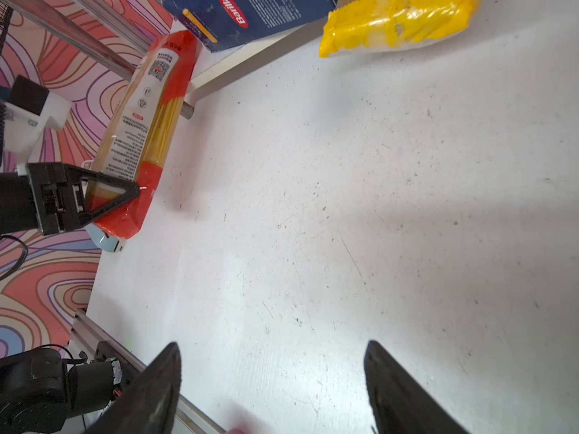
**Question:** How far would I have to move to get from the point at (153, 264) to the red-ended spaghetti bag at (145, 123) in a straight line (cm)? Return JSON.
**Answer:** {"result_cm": 22.4}

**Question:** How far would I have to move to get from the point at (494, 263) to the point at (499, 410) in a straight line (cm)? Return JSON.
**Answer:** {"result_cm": 7.8}

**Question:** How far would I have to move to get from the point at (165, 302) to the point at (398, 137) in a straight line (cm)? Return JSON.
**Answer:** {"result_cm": 37.0}

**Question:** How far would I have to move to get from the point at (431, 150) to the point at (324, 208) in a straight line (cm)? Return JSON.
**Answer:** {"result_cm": 9.8}

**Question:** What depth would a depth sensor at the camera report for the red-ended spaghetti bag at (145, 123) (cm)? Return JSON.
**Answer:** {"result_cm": 30.0}

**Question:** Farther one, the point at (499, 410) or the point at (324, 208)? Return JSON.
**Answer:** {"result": "point at (324, 208)"}

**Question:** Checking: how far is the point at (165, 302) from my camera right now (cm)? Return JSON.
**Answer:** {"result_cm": 36.0}

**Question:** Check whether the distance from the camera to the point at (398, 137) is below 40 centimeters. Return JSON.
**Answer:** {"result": true}

